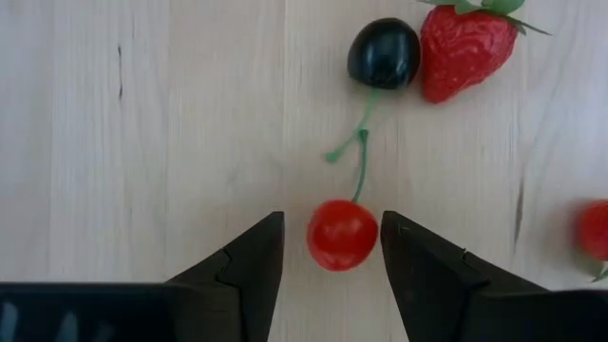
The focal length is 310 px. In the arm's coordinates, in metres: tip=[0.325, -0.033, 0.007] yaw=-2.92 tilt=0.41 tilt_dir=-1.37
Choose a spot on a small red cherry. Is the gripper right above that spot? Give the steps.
Small red cherry: pixel (343, 236)
Going straight down, the gripper lands at: (335, 228)
Error right in the picture: about 0.002 m
Error up in the picture: about -0.003 m
Picture right, in the arm's axes = (cos(yaw), sin(yaw)) = (cos(-2.92), sin(-2.92)) = (-0.976, -0.220)
Picture up, in the arm's axes = (-sin(yaw), cos(yaw)) = (0.220, -0.976)
Move = error right * picture right + error up * picture up = 0.002 * (-0.976, -0.220) + (-0.003) * (0.220, -0.976) = (-0.003, 0.002) m
New position = tip + move = (0.325, -0.033) + (-0.003, 0.002) = (0.322, -0.031) m
Distance to move = sqrt((-0.003)^2 + 0.002^2) = 0.004 m
Lined up (within 0.02 m)? 0.004 < 0.02, so yes
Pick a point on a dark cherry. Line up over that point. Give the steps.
Dark cherry: pixel (382, 54)
Going straight down, the gripper lands at: (335, 228)
Error right in the picture: about 0.017 m
Error up in the picture: about 0.061 m
Picture right, in the arm's axes = (cos(yaw), sin(yaw)) = (cos(-2.92), sin(-2.92)) = (-0.976, -0.220)
Picture up, in the arm's axes = (-sin(yaw), cos(yaw)) = (0.220, -0.976)
Move = error right * picture right + error up * picture up = 0.017 * (-0.976, -0.220) + 0.061 * (0.220, -0.976) = (-0.003, -0.063) m
New position = tip + move = (0.325, -0.033) + (-0.003, -0.063) = (0.322, -0.096) m
Distance to move = sqrt((-0.003)^2 + (-0.063)^2) = 0.063 m
Already lined up (within 0.02 m)? 0.063 >= 0.02, so no
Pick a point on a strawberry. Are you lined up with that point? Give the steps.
Strawberry: pixel (465, 47)
Going straight down, the gripper lands at: (335, 228)
Error right in the picture: about 0.042 m
Error up in the picture: about 0.060 m
Picture right, in the arm's axes = (cos(yaw), sin(yaw)) = (cos(-2.92), sin(-2.92)) = (-0.976, -0.220)
Picture up, in the arm's axes = (-sin(yaw), cos(yaw)) = (0.220, -0.976)
Move = error right * picture right + error up * picture up = 0.042 * (-0.976, -0.220) + 0.060 * (0.220, -0.976) = (-0.028, -0.068) m
New position = tip + move = (0.325, -0.033) + (-0.028, -0.068) = (0.297, -0.101) m
Distance to move = sqrt((-0.028)^2 + (-0.068)^2) = 0.074 m
Lined up (within 0.02 m)? 0.074 >= 0.02, so no
